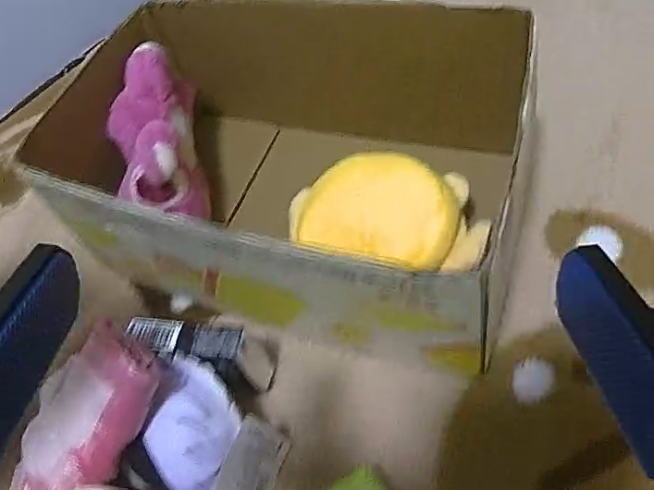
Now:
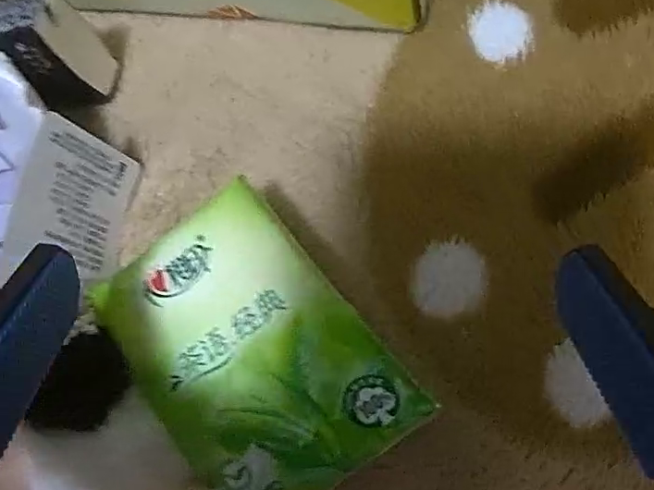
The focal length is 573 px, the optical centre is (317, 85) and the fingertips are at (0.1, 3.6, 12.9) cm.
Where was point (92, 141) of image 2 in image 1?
[266, 430]
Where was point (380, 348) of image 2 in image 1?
out of view
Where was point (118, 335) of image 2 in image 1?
out of view
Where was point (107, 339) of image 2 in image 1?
out of view
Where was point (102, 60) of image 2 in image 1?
[265, 366]
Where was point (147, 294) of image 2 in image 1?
out of view
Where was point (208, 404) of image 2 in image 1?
out of view
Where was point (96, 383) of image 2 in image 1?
out of view
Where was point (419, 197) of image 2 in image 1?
[468, 481]
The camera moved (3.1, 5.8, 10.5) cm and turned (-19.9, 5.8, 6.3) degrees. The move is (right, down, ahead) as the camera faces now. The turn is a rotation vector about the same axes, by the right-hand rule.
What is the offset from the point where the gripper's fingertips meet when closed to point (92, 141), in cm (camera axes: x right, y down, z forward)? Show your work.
In image 1: (266, 430)
Lens distortion: too large to triangulate
Estimated depth ≈ 15.6 cm
Right of the camera ≈ -6.5 cm
Down from the camera ≈ 1.6 cm
From the fingertips = (right, down, depth) - fingertips = (-6.5, 1.6, 15.6) - (0.1, 3.6, 12.9) = (-6.6, -2.0, 2.7) cm
Between the fingers? no
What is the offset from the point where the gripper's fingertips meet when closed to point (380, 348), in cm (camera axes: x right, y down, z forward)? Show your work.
In image 1: out of view, so can't triangulate
Estimated depth ≈ 11.1 cm
Right of the camera ≈ 1.3 cm
Down from the camera ≈ 5.5 cm
From the fingertips = (right, down, depth) - fingertips = (1.3, 5.5, 11.1) - (0.1, 3.6, 12.9) = (1.2, 1.9, -1.8) cm
Between the fingers? maybe
